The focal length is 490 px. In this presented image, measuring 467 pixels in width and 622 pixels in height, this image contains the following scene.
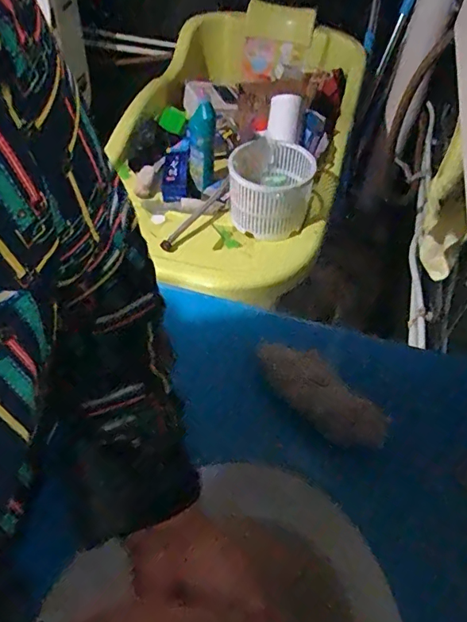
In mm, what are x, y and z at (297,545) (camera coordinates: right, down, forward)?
(66, 241, 499)

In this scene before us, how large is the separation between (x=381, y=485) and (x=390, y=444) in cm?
4.1

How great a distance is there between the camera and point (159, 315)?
15.27 inches

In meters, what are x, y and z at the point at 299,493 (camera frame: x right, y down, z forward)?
(0.070, 0.192, 0.512)

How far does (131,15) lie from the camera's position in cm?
156.9

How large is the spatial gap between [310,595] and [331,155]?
99.1 cm

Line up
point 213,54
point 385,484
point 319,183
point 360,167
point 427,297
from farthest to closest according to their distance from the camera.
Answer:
point 213,54 > point 360,167 > point 319,183 > point 427,297 > point 385,484

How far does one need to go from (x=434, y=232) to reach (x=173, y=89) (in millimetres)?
877

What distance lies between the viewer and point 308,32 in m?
1.501

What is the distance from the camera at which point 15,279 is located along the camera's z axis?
0.726 feet

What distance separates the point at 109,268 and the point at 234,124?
1066 mm

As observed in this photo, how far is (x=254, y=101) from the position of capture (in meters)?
1.201

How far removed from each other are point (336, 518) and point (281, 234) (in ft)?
2.269

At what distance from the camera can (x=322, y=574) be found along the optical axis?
0.482 meters

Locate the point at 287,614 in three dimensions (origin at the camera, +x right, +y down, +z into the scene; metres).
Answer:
(0.054, 0.300, 0.479)

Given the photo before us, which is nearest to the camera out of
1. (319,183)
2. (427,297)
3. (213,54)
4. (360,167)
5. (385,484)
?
(385,484)

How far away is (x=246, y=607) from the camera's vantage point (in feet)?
1.611

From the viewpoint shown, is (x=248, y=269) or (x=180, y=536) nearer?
(x=180, y=536)

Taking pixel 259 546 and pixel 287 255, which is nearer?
pixel 259 546

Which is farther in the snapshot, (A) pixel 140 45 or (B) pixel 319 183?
(A) pixel 140 45

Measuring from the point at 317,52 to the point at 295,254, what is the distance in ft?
2.673

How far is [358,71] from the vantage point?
4.616 feet

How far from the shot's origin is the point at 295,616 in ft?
1.561
